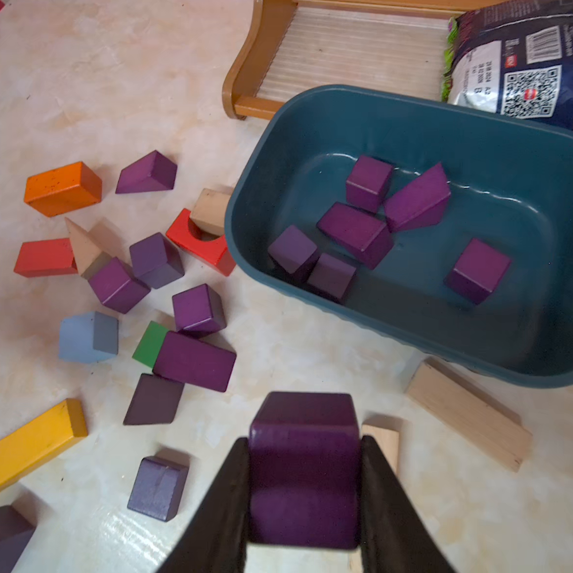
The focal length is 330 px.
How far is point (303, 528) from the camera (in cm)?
7.9
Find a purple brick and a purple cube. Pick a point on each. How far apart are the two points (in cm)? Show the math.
Purple brick: pixel (358, 232), depth: about 26.2 cm
Purple cube: pixel (303, 429), depth: about 8.2 cm
Offset in the image plane: about 7.9 cm
Depth offset = 26.2 - 8.2 = 18.0 cm
Straight-line distance = sqrt(offset in the image plane^2 + depth offset^2) = sqrt(7.9^2 + 18.0^2) = 19.7 cm
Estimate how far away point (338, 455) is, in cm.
8.0
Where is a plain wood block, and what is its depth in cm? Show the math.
Location: (498, 435)
Opposite edges: (458, 432), (482, 399)
Apparent span = sqrt((482 - 458)^2 + (432 - 399)^2) = 41 px
Real span: about 2.6 cm
Distance from the camera = focal length * real span / apparent span = 330 * 2.6 / 41 = 20.9 cm
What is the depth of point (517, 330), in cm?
23.8
